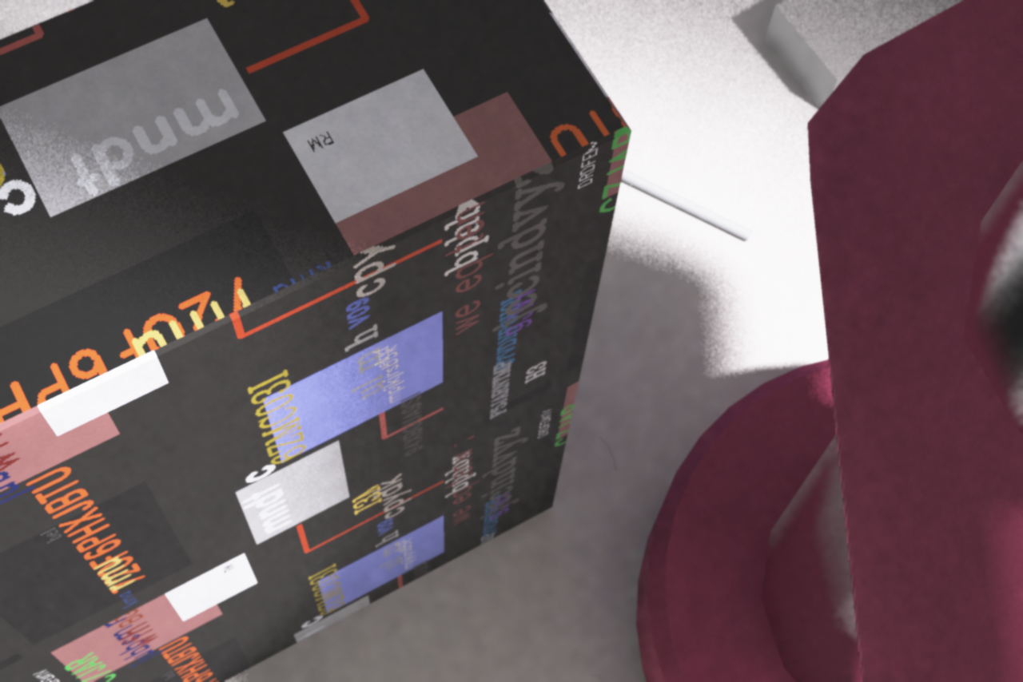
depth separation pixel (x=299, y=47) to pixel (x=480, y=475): 12.4 cm
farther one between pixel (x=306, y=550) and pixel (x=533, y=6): pixel (x=306, y=550)
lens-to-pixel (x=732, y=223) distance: 48.3 cm
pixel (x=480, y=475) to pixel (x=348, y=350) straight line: 11.6 cm
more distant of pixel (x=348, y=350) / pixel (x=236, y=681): pixel (x=236, y=681)
